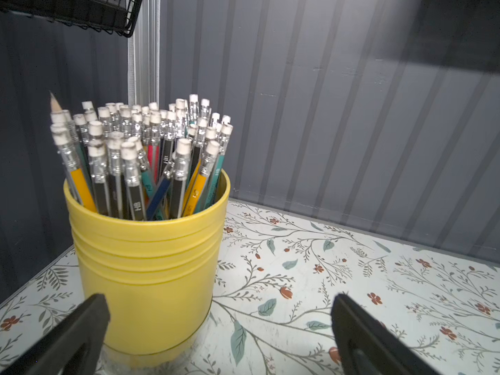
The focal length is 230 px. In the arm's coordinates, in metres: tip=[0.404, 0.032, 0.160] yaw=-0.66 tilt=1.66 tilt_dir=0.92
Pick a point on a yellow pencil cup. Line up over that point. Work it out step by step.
Yellow pencil cup: pixel (148, 252)
Spot straight below the gripper: below the picture
Offset right in the picture ≈ -0.037 m
Offset up in the picture ≈ 0.038 m
Picture right, in the arm's axes = (cos(yaw), sin(yaw)) = (cos(-0.66), sin(-0.66)) = (0.790, -0.613)
Picture up, in the arm's axes = (-sin(yaw), cos(yaw)) = (0.613, 0.790)
Move = offset right × picture right + offset up × picture up = -0.037 × (0.790, -0.613) + 0.038 × (0.613, 0.790) = (-0.006, 0.053) m
Goal = tip + move = (0.404, 0.032) + (-0.006, 0.053) = (0.398, 0.085) m
Length of the move = √((-0.006)² + 0.053²) = 0.053 m
Lined up before the move (within 0.02 m)? 0.053 ≥ 0.02, so no
